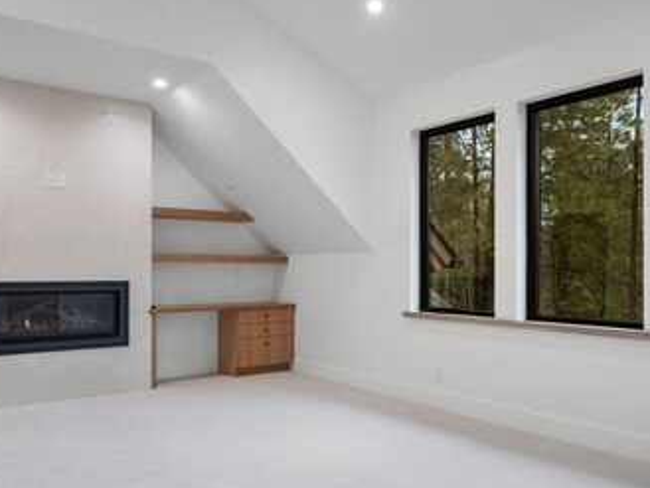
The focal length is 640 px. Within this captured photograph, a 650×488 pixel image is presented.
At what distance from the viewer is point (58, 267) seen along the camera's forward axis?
5.50 m

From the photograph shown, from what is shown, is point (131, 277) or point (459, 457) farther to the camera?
point (131, 277)

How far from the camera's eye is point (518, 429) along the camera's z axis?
4.73 meters

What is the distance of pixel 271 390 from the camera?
603 centimetres

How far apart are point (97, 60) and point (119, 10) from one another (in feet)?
1.65

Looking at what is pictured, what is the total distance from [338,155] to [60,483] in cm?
364

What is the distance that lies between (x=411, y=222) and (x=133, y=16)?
281 centimetres

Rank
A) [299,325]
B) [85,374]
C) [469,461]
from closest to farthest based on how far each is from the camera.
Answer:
1. [469,461]
2. [85,374]
3. [299,325]

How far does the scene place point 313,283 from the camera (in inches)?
272

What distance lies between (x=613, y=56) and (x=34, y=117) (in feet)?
14.7

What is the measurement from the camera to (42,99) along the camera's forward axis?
216 inches

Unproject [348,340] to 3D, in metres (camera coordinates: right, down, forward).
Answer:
(0.22, 0.97, 6.41)

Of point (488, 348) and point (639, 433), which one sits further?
point (488, 348)

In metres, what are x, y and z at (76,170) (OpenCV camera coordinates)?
(-2.22, -0.65, 5.62)

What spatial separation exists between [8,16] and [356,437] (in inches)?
143

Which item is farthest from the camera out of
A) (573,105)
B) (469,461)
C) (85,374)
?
(85,374)

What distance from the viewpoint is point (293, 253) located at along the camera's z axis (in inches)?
285

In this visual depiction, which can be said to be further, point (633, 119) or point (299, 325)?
point (299, 325)

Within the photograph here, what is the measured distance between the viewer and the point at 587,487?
352cm

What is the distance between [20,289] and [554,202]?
14.1 ft

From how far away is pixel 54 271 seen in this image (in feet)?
17.9

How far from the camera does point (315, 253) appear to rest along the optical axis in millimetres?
6878

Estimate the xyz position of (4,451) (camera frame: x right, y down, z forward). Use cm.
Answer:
(-204, 132, 393)
